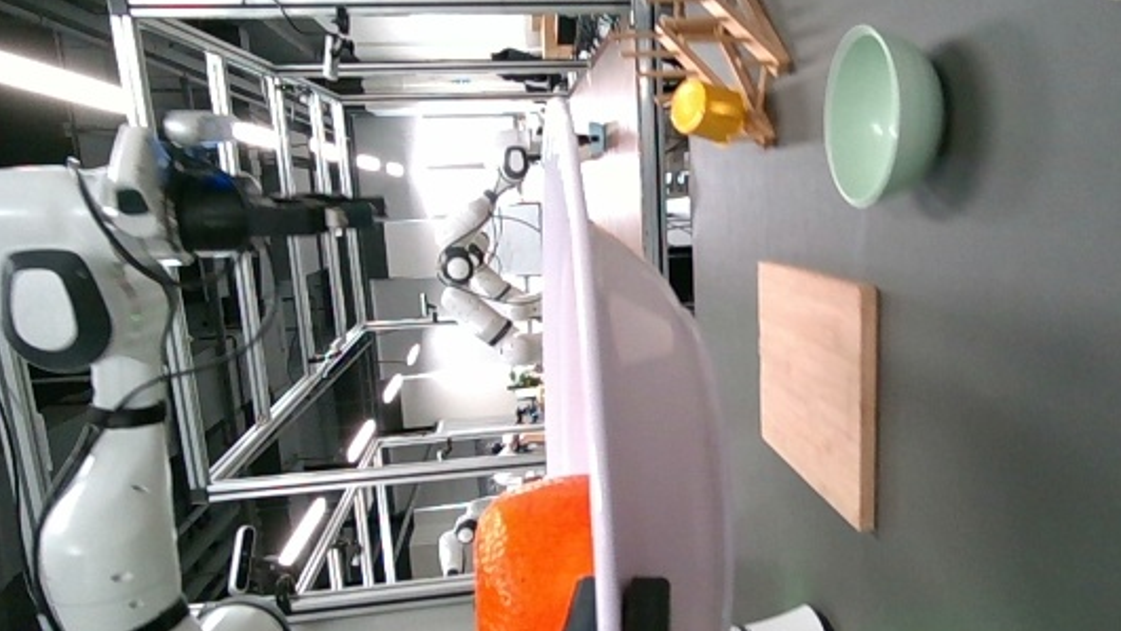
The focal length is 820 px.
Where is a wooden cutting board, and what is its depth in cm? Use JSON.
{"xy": [815, 319], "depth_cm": 87.6}
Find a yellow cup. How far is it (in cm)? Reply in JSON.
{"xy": [704, 108], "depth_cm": 99.6}
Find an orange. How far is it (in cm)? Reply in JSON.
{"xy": [535, 537], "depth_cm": 19.2}
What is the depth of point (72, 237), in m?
0.704
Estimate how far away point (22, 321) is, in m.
0.712
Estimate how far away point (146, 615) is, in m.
0.763
